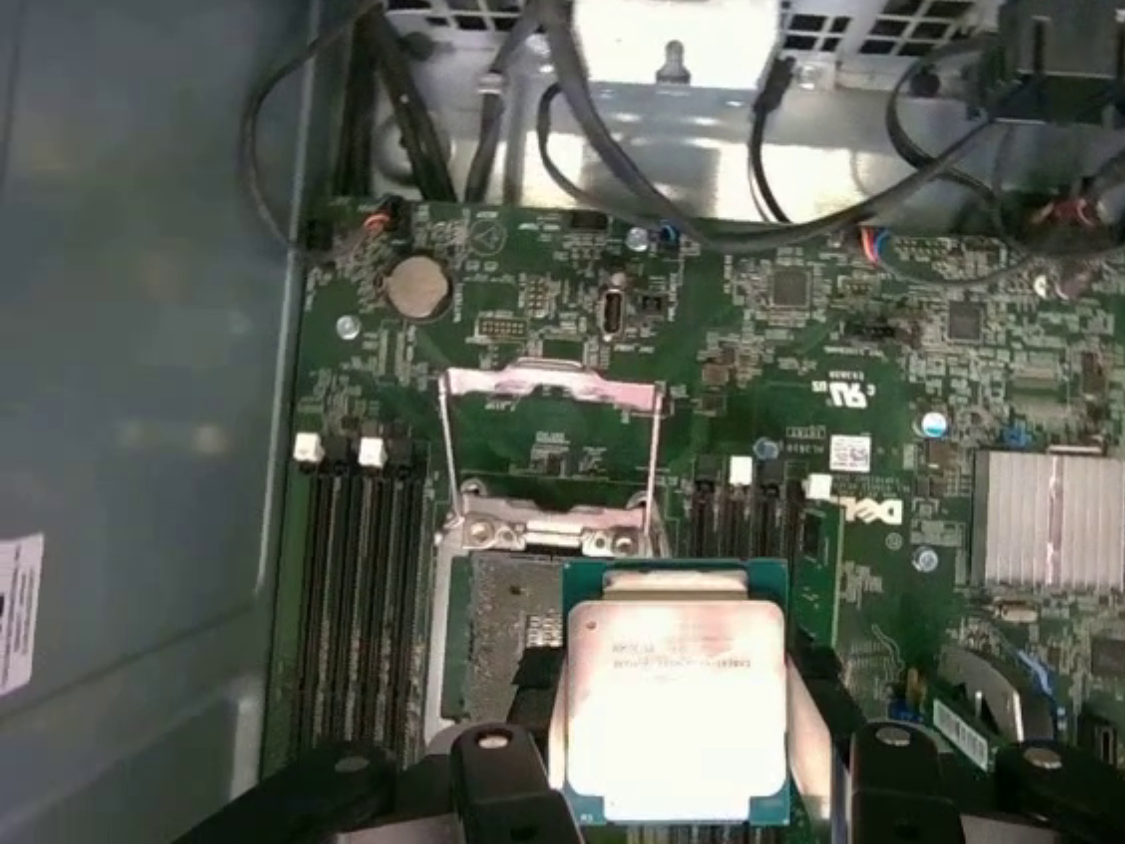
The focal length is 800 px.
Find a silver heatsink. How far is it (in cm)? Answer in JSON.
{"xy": [1048, 509], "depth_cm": 24.6}
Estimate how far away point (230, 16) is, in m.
0.213
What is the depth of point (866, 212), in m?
0.253
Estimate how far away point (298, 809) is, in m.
0.094
